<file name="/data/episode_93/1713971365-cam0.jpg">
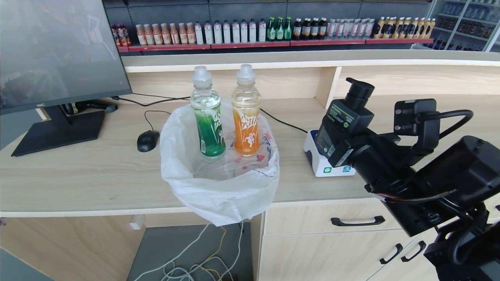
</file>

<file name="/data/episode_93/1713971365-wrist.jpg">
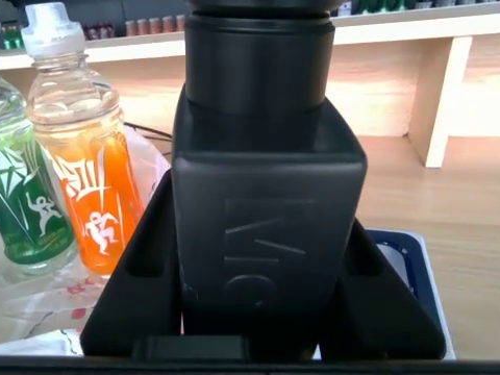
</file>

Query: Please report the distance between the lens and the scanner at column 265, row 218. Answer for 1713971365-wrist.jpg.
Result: 2.5 in.
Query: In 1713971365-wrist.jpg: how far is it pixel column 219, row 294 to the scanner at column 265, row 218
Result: 0.9 in.
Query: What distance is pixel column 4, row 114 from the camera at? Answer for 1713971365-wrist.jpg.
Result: 9.7 in.
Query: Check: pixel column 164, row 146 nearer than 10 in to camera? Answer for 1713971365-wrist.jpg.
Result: No.
